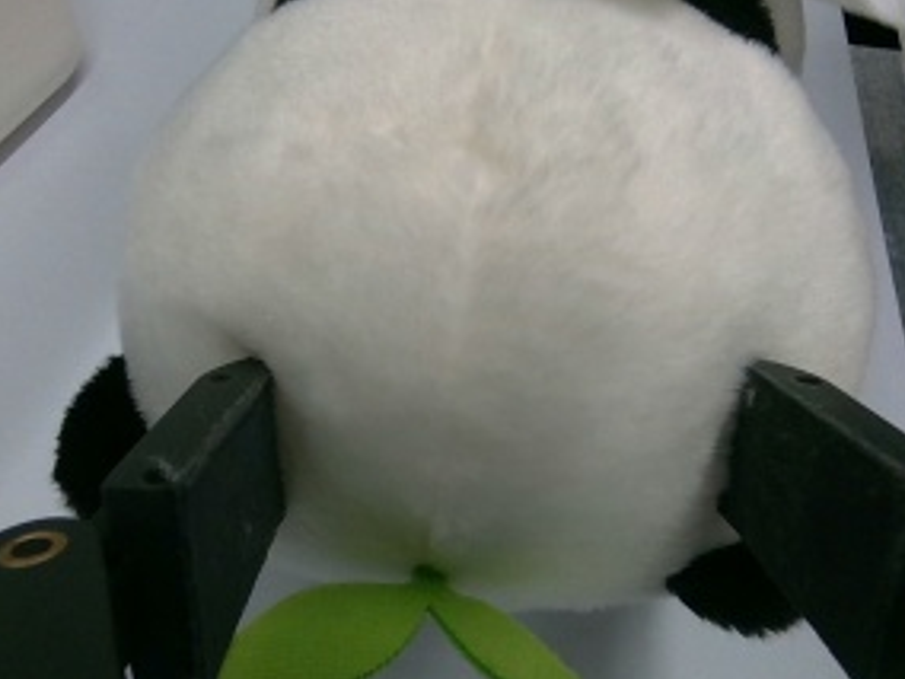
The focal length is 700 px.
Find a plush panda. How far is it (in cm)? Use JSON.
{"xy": [495, 211], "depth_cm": 10.0}
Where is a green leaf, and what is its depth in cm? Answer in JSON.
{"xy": [336, 632], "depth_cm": 9.1}
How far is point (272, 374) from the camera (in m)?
0.10
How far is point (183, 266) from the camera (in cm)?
9.6
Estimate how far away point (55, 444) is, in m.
0.20
